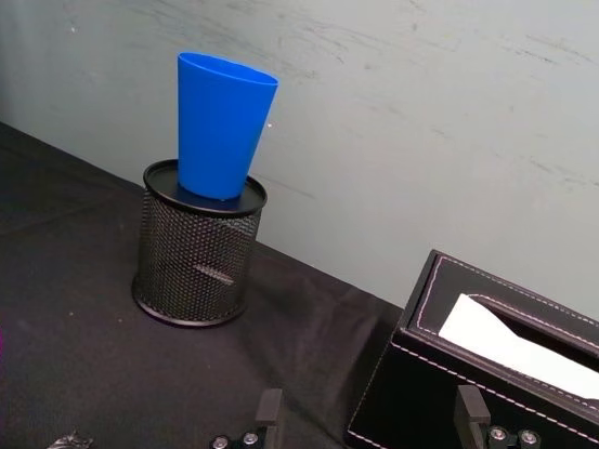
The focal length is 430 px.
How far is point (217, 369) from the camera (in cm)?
28.7
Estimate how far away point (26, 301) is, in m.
0.285
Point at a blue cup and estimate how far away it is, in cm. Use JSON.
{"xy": [225, 96], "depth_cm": 24.9}
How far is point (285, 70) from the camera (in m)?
0.673
